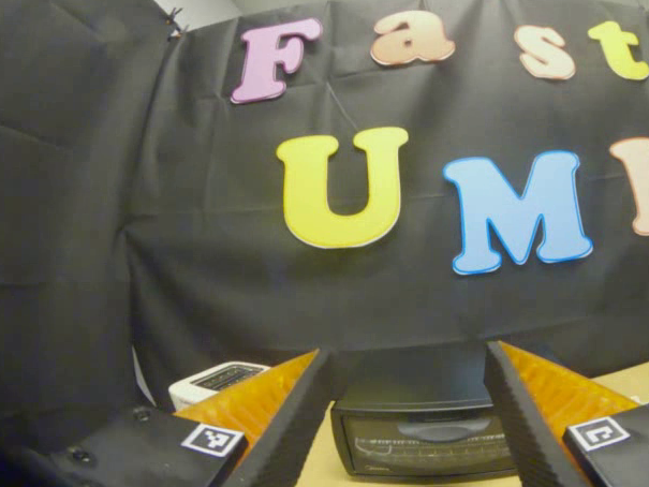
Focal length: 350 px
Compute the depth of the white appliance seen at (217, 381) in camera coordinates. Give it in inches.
around 24.9 in
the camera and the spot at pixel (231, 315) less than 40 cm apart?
nope
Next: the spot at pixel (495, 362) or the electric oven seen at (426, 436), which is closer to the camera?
the spot at pixel (495, 362)
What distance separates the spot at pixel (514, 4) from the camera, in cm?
around 81.8 cm
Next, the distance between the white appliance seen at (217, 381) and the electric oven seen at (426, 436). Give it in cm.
around 42.1 cm
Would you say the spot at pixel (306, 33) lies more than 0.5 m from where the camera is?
yep
